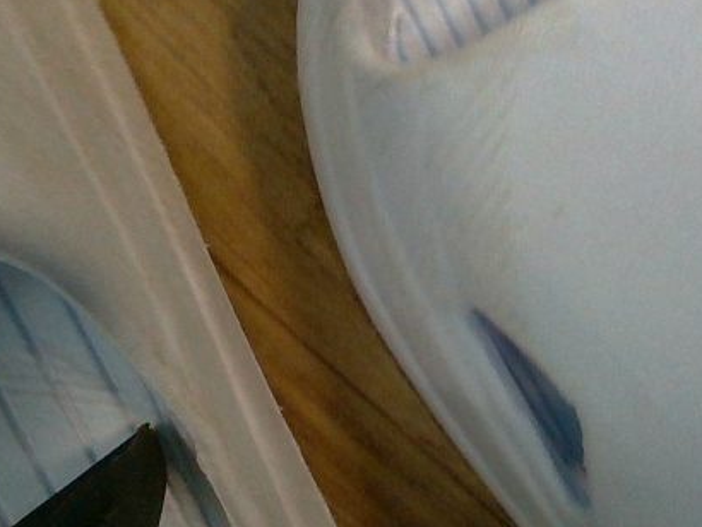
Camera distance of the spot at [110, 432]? 0.100 meters
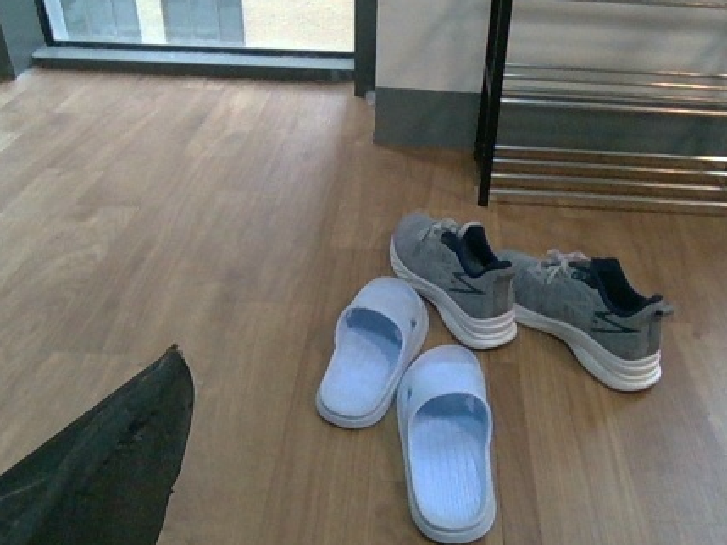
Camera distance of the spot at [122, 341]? 0.878 meters
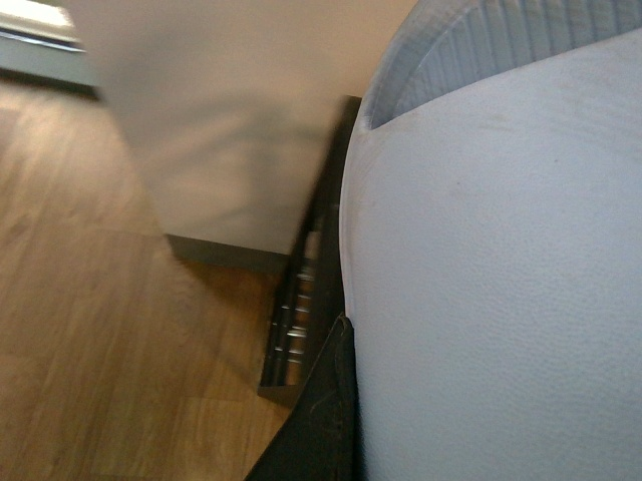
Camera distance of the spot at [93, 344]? 0.664 meters
